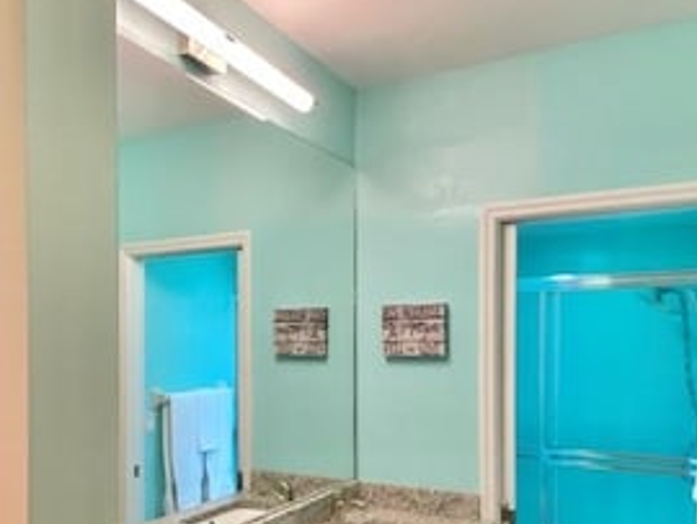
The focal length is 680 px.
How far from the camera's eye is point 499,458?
8.06ft

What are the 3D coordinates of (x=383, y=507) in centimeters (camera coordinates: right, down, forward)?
(12, 96, 254)

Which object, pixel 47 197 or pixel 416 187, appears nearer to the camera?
pixel 47 197

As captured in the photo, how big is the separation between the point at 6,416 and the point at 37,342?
0.07 meters

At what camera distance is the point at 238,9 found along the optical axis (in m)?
2.12

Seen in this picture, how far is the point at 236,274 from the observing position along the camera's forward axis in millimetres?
2211

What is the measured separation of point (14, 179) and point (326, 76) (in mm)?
2143

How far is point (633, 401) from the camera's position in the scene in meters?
4.02

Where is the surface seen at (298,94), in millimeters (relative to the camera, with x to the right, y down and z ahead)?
(-183, -528, 2315)

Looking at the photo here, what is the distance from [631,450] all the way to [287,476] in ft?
8.19

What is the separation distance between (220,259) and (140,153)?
17.5 inches

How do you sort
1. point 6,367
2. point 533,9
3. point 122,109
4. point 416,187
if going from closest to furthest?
point 6,367, point 122,109, point 533,9, point 416,187

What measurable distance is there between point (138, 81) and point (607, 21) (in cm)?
148

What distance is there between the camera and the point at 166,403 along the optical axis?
6.02 feet

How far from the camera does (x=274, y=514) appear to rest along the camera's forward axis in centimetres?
215

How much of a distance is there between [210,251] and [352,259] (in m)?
0.76

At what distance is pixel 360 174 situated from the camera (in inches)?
110

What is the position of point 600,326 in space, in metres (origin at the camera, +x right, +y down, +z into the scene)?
(1.46, 0.42, 4.16)

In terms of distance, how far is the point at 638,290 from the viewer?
4041 mm

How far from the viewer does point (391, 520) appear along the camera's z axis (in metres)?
2.44

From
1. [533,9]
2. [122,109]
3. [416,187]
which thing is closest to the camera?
[122,109]

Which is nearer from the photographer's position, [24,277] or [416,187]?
[24,277]

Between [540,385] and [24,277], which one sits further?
[540,385]
